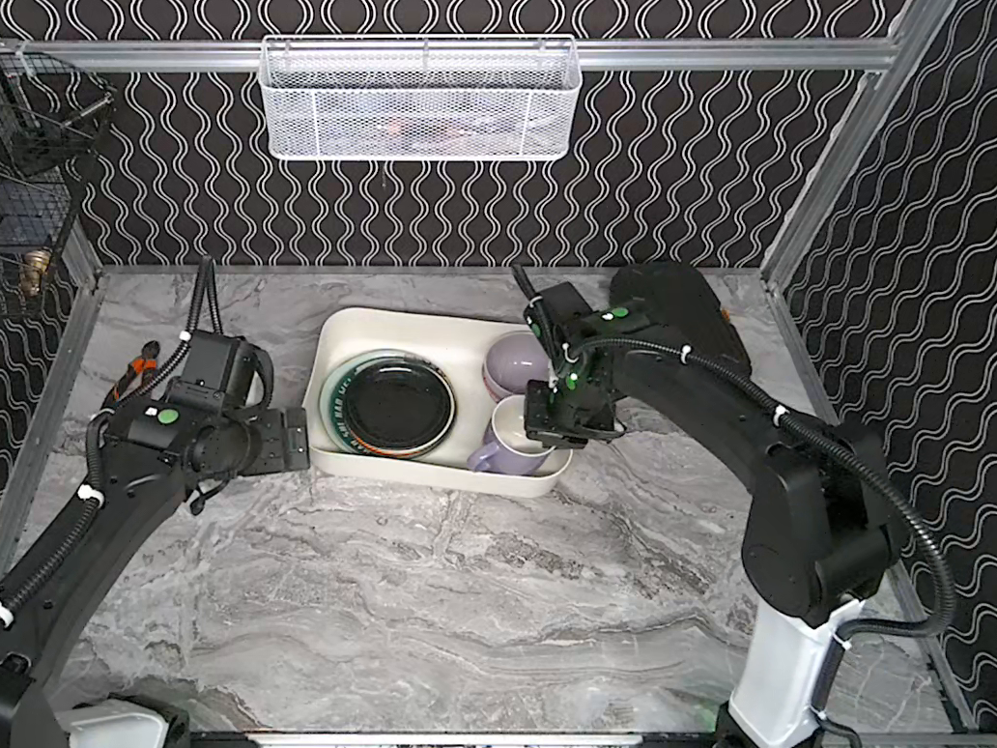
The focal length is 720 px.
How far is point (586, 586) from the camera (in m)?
0.891
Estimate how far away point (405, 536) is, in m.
0.931
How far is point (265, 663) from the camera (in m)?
0.837
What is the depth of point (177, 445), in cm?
55.4
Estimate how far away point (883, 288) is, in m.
0.978
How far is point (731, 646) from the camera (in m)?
0.848
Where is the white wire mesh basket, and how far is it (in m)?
(508, 104), 0.963 m
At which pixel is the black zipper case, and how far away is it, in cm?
(691, 299), 111.0 cm
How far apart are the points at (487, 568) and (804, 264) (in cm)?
76.5
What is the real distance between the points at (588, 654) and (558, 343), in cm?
37.6
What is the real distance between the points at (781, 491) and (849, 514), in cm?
6.6
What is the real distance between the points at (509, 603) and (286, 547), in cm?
28.8
